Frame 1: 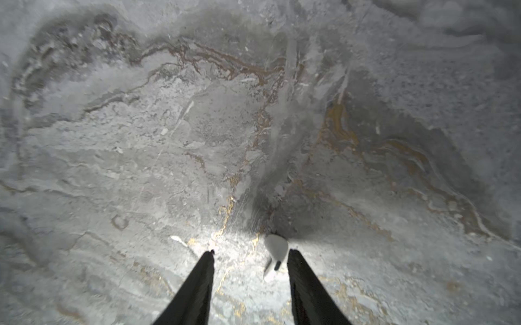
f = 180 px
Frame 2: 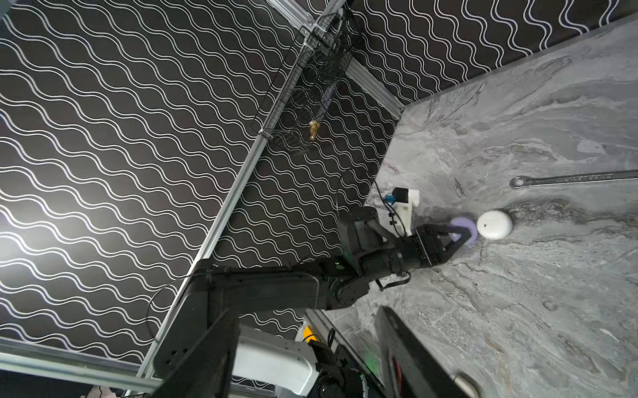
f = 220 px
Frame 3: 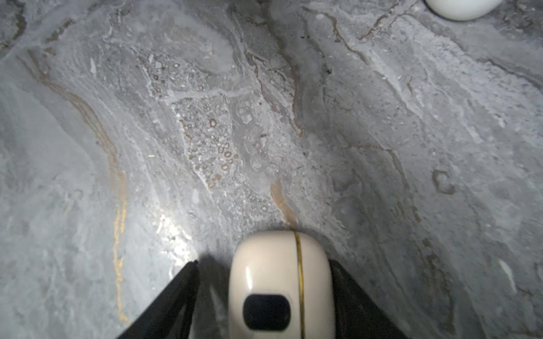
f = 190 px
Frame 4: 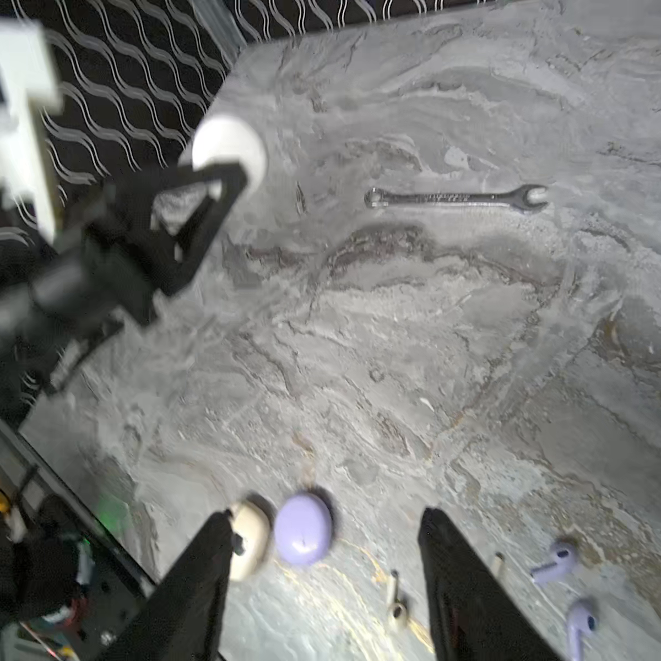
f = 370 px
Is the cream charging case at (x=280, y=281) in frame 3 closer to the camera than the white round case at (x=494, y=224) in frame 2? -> yes
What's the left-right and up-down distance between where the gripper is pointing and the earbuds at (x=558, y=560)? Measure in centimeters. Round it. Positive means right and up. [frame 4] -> (+15, -14)
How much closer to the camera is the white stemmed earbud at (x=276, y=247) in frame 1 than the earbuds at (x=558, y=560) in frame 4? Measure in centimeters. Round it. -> 11
